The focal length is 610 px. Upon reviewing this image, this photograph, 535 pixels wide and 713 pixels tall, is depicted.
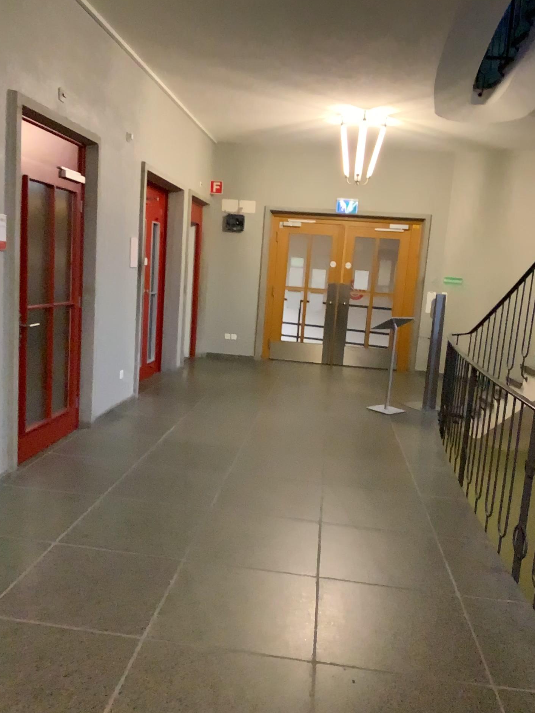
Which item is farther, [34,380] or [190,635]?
[34,380]

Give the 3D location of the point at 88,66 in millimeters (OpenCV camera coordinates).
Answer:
(-1412, -2291, 4755)

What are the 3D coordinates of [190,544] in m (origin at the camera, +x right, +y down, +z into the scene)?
(-0.41, 1.00, 3.24)

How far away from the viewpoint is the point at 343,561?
318 cm

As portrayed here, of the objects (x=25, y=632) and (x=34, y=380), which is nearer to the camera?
(x=25, y=632)

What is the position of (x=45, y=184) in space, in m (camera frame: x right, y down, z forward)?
(-1.57, -1.21, 4.27)

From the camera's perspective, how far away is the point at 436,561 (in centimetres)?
326

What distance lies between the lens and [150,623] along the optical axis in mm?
2513

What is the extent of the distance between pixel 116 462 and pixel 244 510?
1175 mm

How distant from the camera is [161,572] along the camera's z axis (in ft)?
9.57

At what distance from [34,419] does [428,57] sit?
13.7ft

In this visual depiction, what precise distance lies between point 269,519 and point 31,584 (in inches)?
55.3

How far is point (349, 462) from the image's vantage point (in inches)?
189

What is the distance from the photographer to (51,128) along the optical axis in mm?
4293

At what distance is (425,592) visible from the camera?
2933 mm

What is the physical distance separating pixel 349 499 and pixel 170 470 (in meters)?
1.26

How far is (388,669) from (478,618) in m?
0.63

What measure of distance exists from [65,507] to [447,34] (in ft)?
13.9

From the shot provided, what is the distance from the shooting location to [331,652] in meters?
2.43

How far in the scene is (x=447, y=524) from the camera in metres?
3.76
